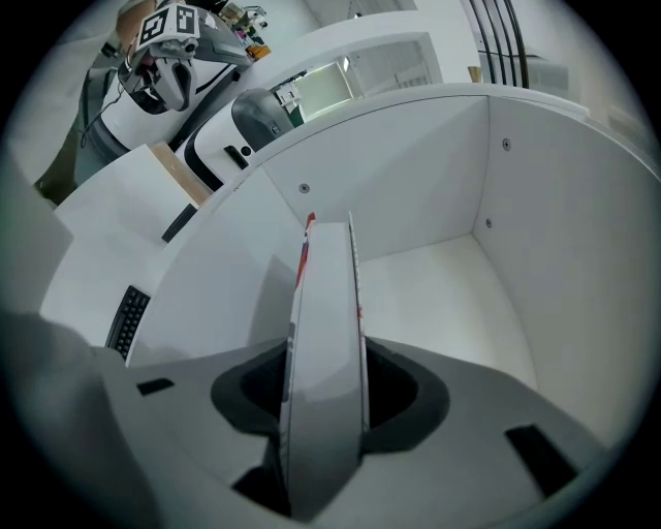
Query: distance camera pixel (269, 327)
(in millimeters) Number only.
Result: 137
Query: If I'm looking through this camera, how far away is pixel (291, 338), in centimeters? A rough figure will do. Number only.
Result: 8
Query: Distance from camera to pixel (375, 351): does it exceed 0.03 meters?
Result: yes
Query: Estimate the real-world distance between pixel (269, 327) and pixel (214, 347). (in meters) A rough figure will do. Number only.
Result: 0.06
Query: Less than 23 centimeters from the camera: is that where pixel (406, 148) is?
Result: yes
